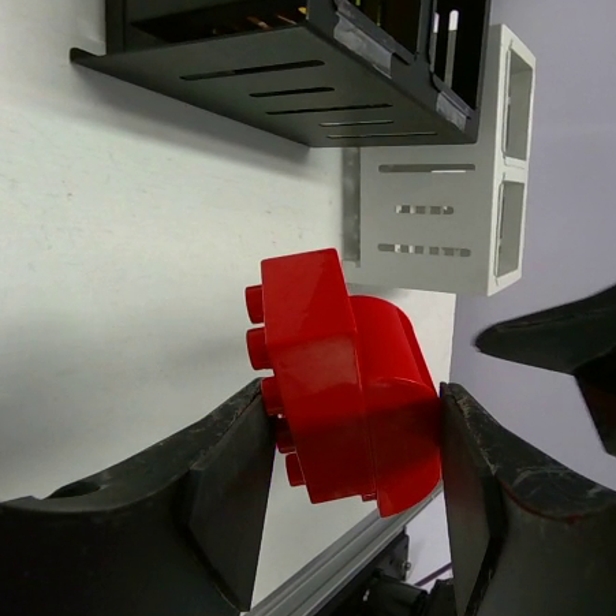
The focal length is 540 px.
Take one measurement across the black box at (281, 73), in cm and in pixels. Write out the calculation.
Physical size ≈ 21.1 cm
Opposite edges: (105, 73), (481, 73)
Size in the image = 481 − 105 = 376 px
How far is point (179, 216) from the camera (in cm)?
30.1
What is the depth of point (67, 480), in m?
0.262
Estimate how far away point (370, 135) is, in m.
0.348
